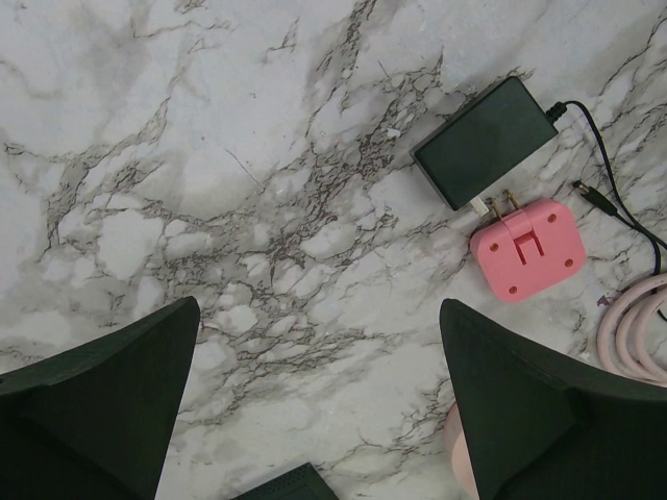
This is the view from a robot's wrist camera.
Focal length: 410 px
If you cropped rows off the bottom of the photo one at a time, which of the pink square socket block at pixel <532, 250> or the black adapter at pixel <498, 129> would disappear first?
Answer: the pink square socket block
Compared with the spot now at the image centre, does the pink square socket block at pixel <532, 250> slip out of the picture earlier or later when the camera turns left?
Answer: earlier
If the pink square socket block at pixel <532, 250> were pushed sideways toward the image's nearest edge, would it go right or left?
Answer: right
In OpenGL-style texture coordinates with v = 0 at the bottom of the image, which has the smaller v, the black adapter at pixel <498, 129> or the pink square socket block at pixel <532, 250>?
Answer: the pink square socket block
